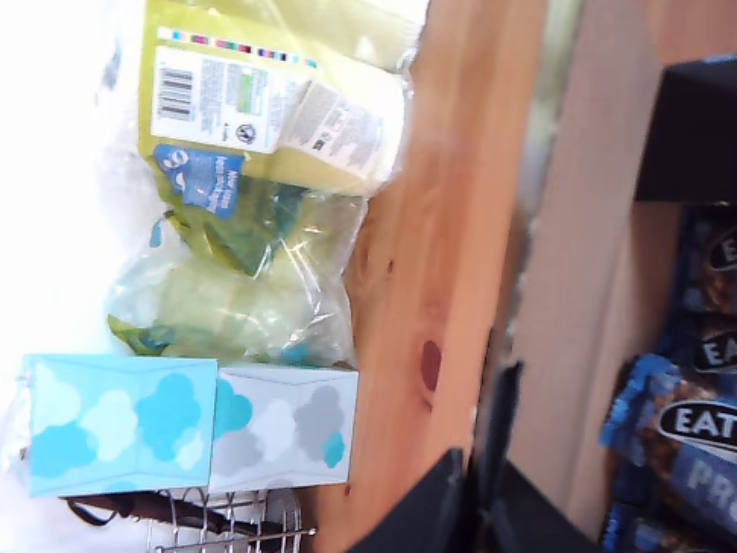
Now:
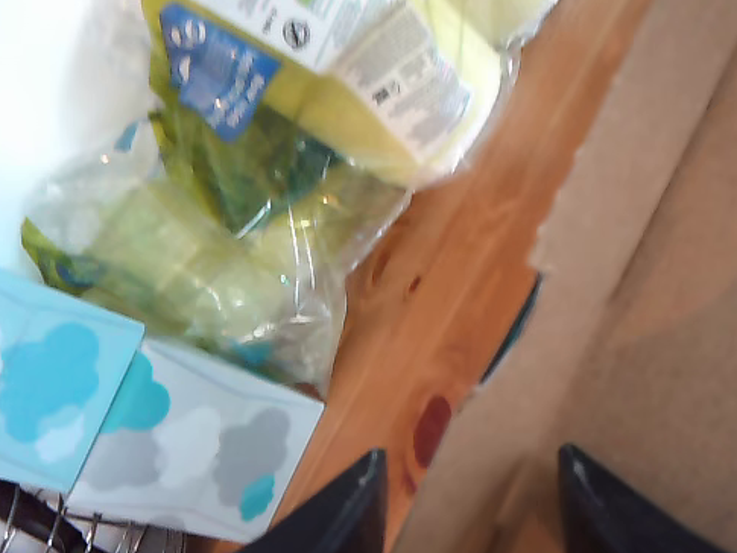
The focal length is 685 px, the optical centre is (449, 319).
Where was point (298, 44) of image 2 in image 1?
[250, 139]
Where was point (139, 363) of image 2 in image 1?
[221, 386]
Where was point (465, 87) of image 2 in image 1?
[377, 115]
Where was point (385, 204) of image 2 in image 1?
[350, 217]
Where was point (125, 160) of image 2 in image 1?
[159, 251]
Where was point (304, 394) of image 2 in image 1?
[342, 369]
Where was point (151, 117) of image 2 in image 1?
[166, 215]
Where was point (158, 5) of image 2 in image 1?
[150, 149]
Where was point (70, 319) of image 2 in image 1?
[168, 372]
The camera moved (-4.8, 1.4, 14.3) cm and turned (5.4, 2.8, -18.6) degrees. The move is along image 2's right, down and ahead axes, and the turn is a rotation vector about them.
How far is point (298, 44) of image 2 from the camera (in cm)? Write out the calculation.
Same point in image 1: (250, 139)
Lens distortion: small
With the camera's turn undone = (250, 139) rotated by (-5.4, -2.8, 18.6) degrees = (276, 145)
Disparity in y = 145 - 44 = 101 px
Pixels from centre = 145 - 319 = -174 px
Depth = (focal length * move down - pixels from centre * move ahead) / disparity = (685 * 1.4 - (-174) * 14.3) / 101 = (959 - (-2488.2)) / 101 = 3447.2 / 101 = 34.1 cm
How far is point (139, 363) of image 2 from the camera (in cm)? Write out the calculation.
Same point in image 1: (221, 386)
Lens distortion: small
With the camera's turn undone = (221, 386) rotated by (-5.4, -2.8, 18.6) degrees = (161, 368)
Disparity in x = 161 - 139 = 22 px
Pixels from centre = 161 - 449 = -288 px
Depth = (focal length * move right - pixels from centre * move ahead) / disparity = (685 * (-4.8) - (-288) * 14.3) / 22 = (-3288 - (-4118.4)) / 22 = 830.4 / 22 = 37.7 cm
